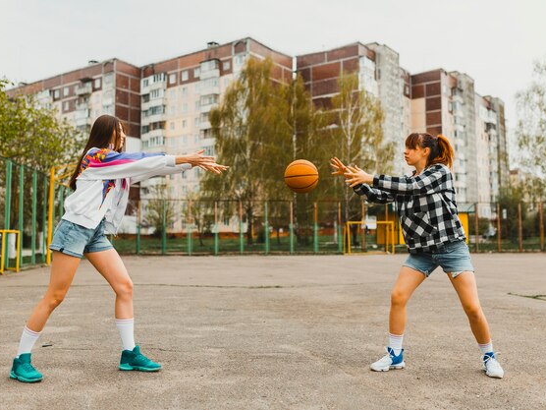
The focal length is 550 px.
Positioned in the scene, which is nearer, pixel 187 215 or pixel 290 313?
pixel 290 313

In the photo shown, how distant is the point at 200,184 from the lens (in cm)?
3726

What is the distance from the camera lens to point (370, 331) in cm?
577

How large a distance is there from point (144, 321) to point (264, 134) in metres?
31.1

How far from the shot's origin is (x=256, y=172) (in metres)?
36.6

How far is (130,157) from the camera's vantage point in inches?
154

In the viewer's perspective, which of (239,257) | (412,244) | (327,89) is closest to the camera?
(412,244)

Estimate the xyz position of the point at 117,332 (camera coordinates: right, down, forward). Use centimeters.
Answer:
(-159, 130, 559)

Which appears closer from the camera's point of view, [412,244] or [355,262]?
[412,244]

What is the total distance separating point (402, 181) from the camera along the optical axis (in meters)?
4.07

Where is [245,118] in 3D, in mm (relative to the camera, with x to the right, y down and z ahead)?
(-1844, -5898, 37482)

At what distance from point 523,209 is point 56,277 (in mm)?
30299

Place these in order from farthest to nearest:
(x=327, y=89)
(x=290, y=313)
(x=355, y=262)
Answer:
(x=327, y=89) → (x=355, y=262) → (x=290, y=313)

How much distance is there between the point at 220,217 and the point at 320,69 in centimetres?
3876

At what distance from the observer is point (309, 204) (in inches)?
1361

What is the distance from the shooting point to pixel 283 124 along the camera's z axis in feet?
121

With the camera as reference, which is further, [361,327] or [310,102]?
[310,102]

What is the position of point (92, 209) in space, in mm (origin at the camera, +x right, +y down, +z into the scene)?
(-1277, 35, 3879)

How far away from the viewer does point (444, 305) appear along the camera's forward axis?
25.2 ft

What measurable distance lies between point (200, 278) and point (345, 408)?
963 centimetres

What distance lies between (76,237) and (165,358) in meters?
1.33

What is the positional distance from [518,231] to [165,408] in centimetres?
3024

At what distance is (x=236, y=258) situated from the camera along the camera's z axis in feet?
78.9
